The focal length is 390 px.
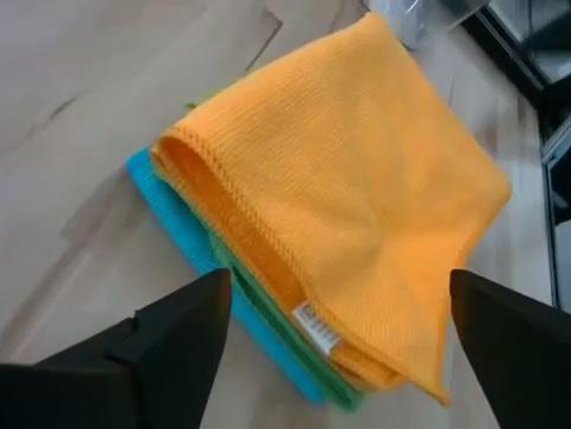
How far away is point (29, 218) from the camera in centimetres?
15.7

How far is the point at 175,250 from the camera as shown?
0.18 meters

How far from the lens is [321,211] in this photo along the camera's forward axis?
163mm

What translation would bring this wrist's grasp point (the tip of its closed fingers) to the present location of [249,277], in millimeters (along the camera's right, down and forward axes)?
(-32, 7, 60)

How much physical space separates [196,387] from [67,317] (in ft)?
0.31

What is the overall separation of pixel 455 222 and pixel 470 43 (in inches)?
14.47

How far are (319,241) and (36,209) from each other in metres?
0.11

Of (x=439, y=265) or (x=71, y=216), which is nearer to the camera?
(x=71, y=216)

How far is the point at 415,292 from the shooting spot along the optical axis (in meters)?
0.18

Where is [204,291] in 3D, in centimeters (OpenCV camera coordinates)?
(-1.9, 1.8, 9.0)

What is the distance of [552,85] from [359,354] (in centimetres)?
54.2

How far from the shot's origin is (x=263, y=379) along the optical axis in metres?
0.18

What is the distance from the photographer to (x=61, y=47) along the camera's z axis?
0.19m

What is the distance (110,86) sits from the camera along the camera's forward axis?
7.65 inches

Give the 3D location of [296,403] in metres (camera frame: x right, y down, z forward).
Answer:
(0.006, 0.093, 0.188)

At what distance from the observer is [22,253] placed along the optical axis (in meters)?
0.15

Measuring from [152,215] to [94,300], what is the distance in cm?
4.5

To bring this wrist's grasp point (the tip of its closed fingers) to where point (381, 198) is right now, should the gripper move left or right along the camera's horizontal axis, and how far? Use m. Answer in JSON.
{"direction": "right", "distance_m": 0.033}

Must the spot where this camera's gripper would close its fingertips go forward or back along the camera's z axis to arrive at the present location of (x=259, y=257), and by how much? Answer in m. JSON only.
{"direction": "forward", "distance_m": 0.046}

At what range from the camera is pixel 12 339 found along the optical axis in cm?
14.1

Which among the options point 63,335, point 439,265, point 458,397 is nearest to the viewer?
point 63,335

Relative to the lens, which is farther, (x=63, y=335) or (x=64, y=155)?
(x=64, y=155)

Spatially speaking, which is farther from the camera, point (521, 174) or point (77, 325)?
point (521, 174)

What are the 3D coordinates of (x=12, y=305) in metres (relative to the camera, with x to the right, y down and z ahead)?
(-0.099, 0.033, 0.144)

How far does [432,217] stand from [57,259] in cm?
18.4

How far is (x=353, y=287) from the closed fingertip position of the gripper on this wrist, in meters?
0.06

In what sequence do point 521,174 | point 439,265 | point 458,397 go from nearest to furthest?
point 439,265 < point 458,397 < point 521,174
